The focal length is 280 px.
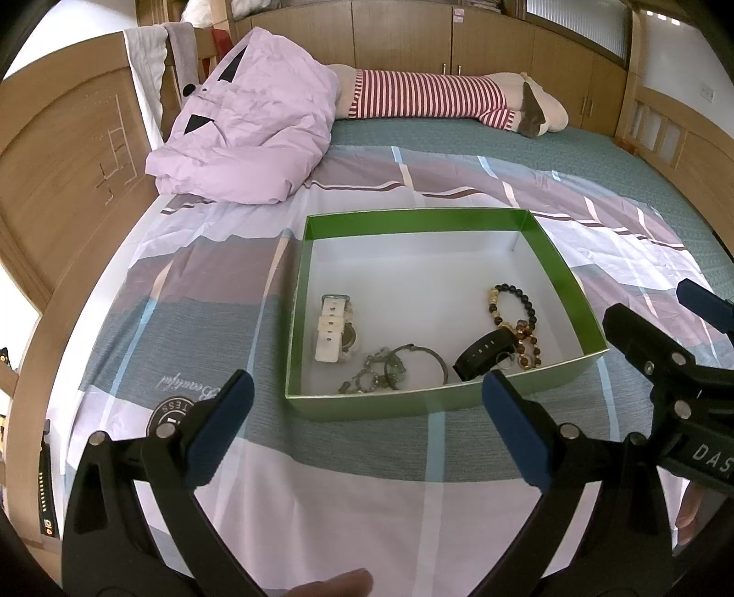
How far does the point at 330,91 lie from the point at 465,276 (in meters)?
0.596

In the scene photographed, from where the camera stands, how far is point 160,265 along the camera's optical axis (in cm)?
37.8

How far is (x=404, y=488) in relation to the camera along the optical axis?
190 millimetres

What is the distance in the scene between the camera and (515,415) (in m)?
0.076

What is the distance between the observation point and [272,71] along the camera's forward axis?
1.563ft

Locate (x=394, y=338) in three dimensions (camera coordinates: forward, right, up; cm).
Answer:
(28.3, 2.8, -4.7)

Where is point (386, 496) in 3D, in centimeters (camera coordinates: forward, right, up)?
(18.7, 1.5, -16.7)

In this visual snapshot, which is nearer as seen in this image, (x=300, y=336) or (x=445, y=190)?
(x=300, y=336)

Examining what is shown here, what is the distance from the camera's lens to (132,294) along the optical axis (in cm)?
33.4

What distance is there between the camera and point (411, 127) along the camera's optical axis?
0.708 meters

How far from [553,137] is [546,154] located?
0.278 m

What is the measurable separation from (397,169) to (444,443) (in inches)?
18.44

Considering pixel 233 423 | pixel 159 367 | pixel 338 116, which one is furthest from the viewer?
pixel 338 116

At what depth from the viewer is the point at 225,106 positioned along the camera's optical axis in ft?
1.347

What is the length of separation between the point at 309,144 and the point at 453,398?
0.516 m

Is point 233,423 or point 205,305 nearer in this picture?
point 233,423

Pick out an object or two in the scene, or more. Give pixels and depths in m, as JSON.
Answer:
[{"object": "white-strapped watch", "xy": [333, 329], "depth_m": 0.230}, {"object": "shallow green cardboard box", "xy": [564, 271], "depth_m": 0.246}]

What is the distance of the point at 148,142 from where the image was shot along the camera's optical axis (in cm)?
42.4
